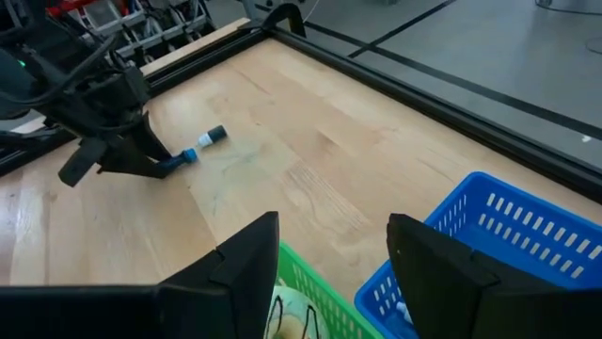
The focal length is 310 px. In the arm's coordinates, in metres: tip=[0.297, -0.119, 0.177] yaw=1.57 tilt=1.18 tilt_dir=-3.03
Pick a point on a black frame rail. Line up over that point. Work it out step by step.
Black frame rail: at (552, 164)
Where the gripper would land: below the picture
Offset right in the picture ≈ 0.193 m
Offset up in the picture ≈ 0.147 m
Picture right, in the arm's axes = (cos(yaw), sin(yaw)) = (cos(1.57), sin(1.57)) = (0.001, 1.000)
Picture up, in the arm's axes = (-sin(yaw), cos(yaw)) = (-1.000, 0.001)
Move = offset right * picture right + offset up * picture up = 0.193 * (0.001, 1.000) + 0.147 * (-1.000, 0.001) = (-0.147, 0.193) m
New position = tip + move = (0.297, -0.119) + (-0.147, 0.193) = (0.150, 0.074) m
Distance to move = sqrt((-0.147)^2 + 0.193^2) = 0.243 m
Lined up before the move (within 0.02 m)? 0.243 >= 0.02, so no
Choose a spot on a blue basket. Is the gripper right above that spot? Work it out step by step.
Blue basket: at (509, 224)
Where the gripper would land: below the picture
Offset right in the picture ≈ 0.126 m
Offset up in the picture ≈ 0.084 m
Picture right, in the arm's axes = (cos(yaw), sin(yaw)) = (cos(1.57), sin(1.57)) = (0.001, 1.000)
Picture up, in the arm's axes = (-sin(yaw), cos(yaw)) = (-1.000, 0.001)
Move = offset right * picture right + offset up * picture up = 0.126 * (0.001, 1.000) + 0.084 * (-1.000, 0.001) = (-0.084, 0.126) m
New position = tip + move = (0.297, -0.119) + (-0.084, 0.126) = (0.213, 0.007) m
Distance to move = sqrt((-0.084)^2 + 0.126^2) = 0.151 m
Lined up (within 0.02 m)? 0.151 >= 0.02, so no
